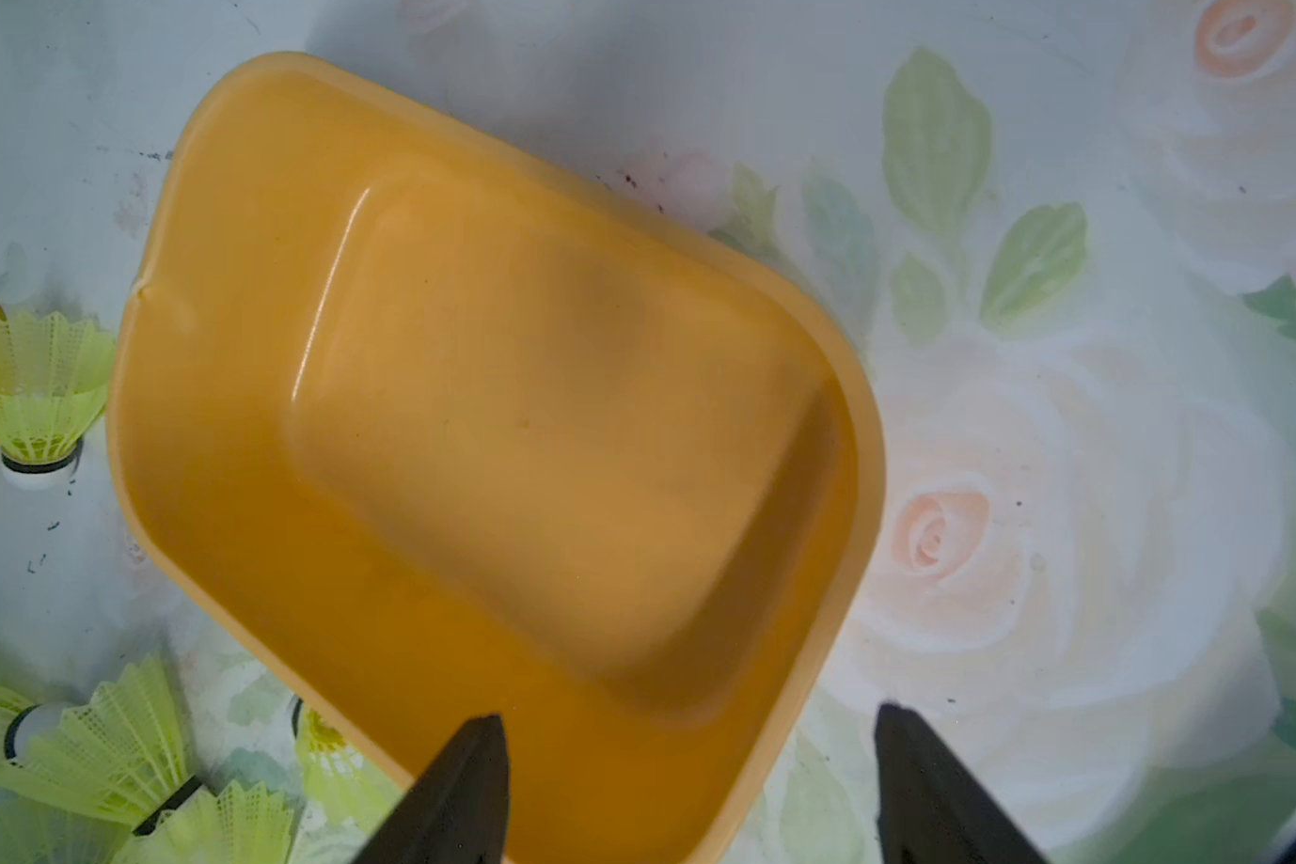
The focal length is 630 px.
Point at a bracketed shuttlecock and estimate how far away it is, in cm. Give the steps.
Position in the image: (103, 766)
Opposite edges: (70, 708), (155, 811)
Apparent size = sqrt((155 - 70)^2 + (811 - 708)^2) = 134 px
Actual size: about 5.9 cm
Distance from the camera = focal length * actual size / apparent size = 630 * 5.9 / 134 = 27.7 cm
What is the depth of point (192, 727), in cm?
31.2
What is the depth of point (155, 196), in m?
0.31
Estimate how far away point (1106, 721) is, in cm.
18.2
